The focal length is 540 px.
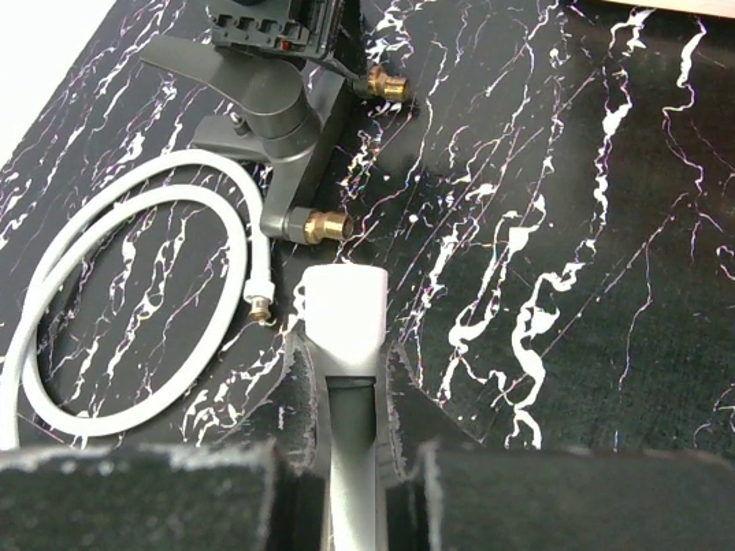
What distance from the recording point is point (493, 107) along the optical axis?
1.371 ft

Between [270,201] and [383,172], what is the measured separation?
9.4 cm

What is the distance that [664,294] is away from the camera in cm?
30.9

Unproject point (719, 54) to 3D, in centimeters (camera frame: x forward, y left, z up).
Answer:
(36.3, -23.9, 15.0)

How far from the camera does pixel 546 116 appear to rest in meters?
0.395

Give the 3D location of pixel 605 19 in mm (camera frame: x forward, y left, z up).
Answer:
(413, -184, 198)

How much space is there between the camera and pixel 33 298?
52.0cm

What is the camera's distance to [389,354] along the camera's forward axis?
12.9cm

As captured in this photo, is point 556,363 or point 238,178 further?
point 238,178

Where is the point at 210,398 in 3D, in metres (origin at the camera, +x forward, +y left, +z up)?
(0.403, 0.119, -0.093)

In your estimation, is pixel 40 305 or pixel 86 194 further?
pixel 86 194

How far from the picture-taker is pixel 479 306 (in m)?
0.350

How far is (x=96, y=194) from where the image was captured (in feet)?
1.906

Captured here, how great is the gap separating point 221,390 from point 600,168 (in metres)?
0.313

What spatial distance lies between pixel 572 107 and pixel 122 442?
428 millimetres

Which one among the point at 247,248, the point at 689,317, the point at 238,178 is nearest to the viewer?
the point at 689,317

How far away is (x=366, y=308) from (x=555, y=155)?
0.950 feet

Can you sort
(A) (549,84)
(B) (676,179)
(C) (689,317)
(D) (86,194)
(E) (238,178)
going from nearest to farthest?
(C) (689,317) < (B) (676,179) < (A) (549,84) < (E) (238,178) < (D) (86,194)

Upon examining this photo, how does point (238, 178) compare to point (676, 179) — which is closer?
point (676, 179)

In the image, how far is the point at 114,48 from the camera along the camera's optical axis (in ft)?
2.345

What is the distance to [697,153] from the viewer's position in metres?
0.338

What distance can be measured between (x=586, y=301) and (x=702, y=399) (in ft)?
0.263
